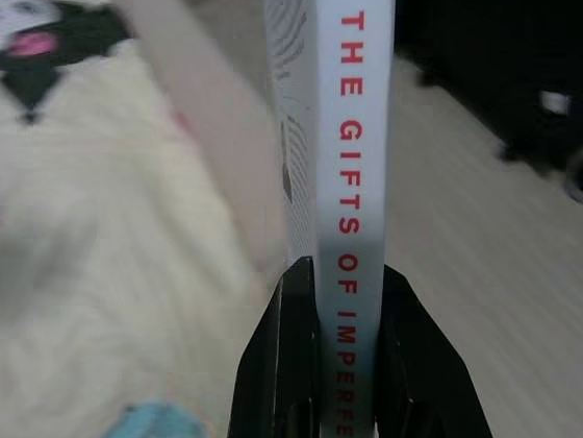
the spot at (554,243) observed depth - 837 mm
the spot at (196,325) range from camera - 301 mm
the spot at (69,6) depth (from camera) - 432 mm
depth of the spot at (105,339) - 289 mm
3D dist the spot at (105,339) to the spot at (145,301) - 35 mm
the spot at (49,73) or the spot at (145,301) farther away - The spot at (49,73)
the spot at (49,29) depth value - 414 mm
